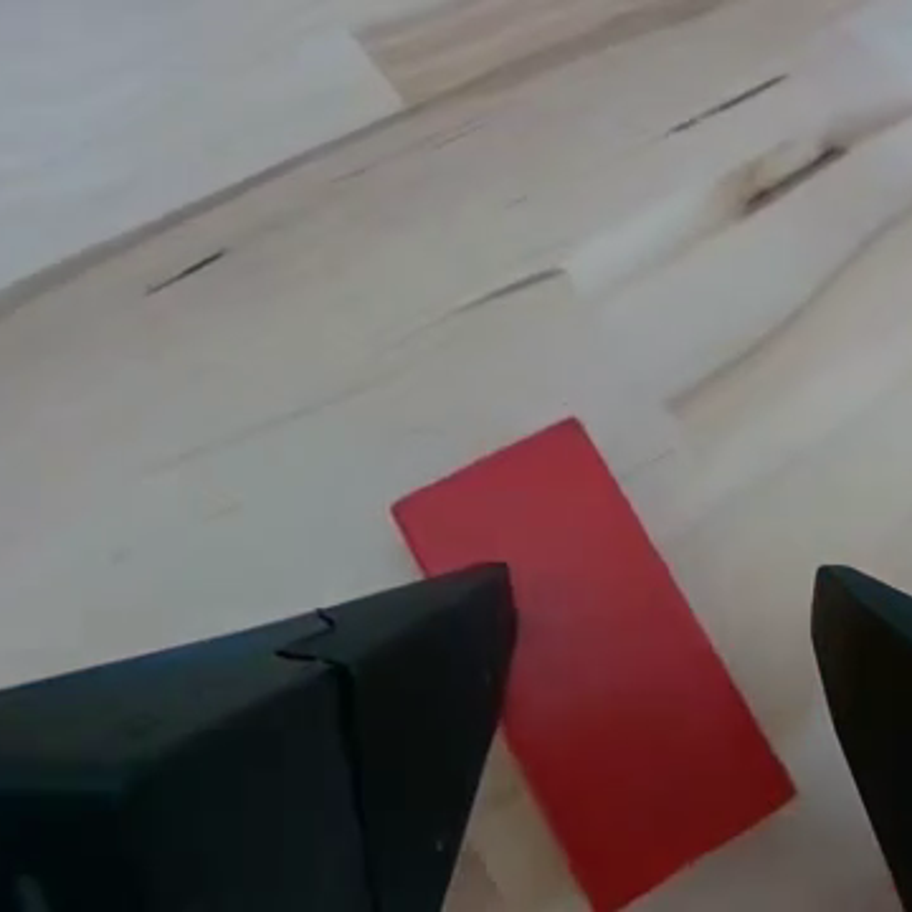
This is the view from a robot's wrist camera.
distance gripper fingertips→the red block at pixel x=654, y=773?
It's 0.023 metres.
